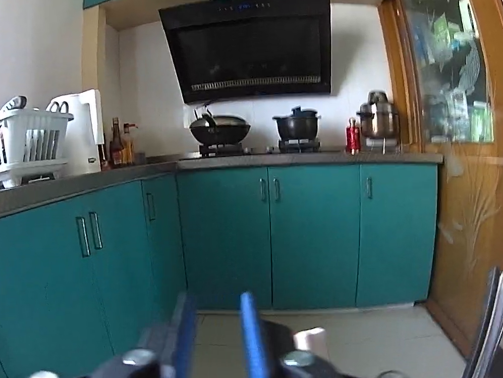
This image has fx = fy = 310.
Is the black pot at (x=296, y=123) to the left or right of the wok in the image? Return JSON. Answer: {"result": "right"}
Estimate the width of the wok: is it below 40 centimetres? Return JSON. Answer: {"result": true}
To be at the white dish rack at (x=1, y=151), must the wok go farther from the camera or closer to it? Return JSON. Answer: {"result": "closer"}
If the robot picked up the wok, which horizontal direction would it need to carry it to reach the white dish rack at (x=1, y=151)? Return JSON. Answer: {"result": "left"}
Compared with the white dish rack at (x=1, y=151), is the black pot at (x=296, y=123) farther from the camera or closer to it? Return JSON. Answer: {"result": "farther"}
